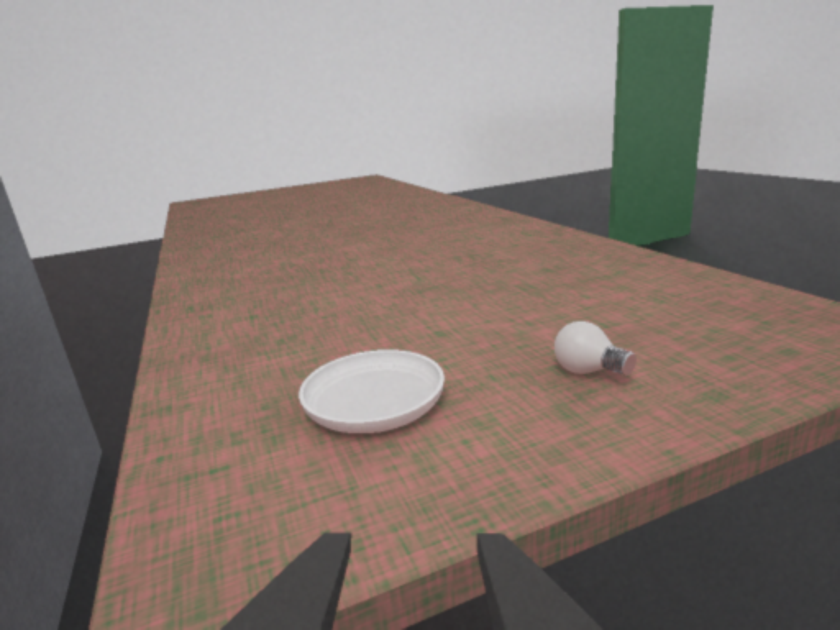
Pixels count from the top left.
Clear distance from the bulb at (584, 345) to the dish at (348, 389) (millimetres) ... 84
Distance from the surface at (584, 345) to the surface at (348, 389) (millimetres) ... 171
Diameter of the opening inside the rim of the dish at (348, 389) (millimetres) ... 95
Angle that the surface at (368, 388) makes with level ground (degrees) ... 0
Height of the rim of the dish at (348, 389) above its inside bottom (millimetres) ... 13
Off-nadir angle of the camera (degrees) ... 68
